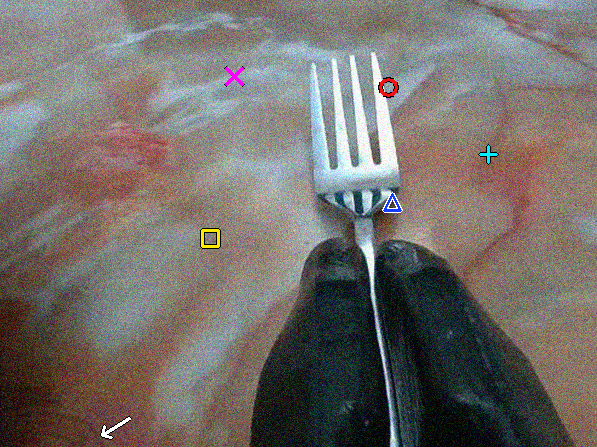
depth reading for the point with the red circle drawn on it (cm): 16.6
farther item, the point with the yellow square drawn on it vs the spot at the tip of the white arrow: point with the yellow square drawn on it
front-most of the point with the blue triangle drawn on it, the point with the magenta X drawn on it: point with the blue triangle drawn on it
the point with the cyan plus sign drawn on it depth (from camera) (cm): 13.7
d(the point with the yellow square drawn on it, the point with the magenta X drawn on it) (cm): 8.4
